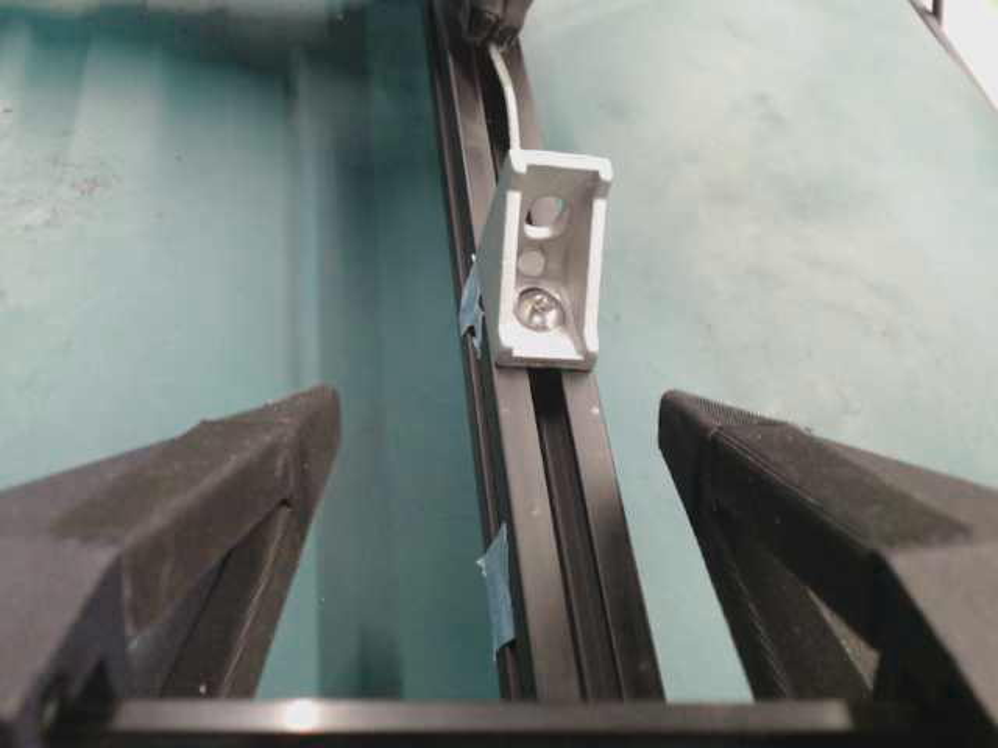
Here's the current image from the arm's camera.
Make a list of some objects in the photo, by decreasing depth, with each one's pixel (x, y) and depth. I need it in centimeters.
- blue tape piece: [470, 312], 19.7 cm
- silver metal corner bracket: [540, 256], 19.2 cm
- silver screw: [537, 309], 18.5 cm
- black aluminum extrusion rail: [545, 463], 17.3 cm
- blue tape piece: [493, 564], 16.6 cm

